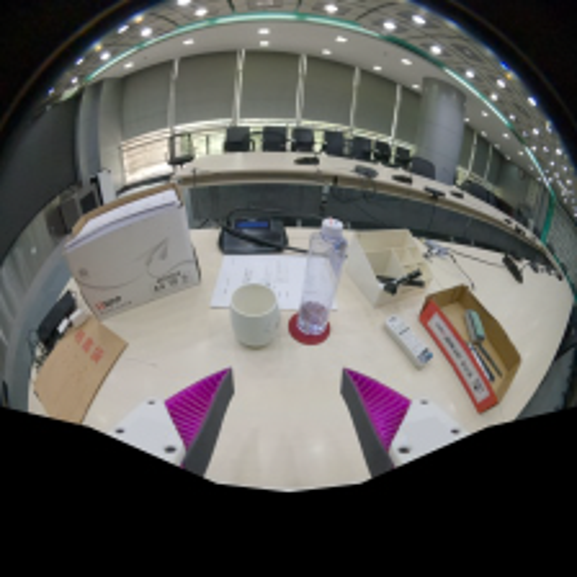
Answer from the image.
How far should the jaws open to grab the white cup in inches? Round it. Reply in plain English.
Answer:
It's about 3 inches across.
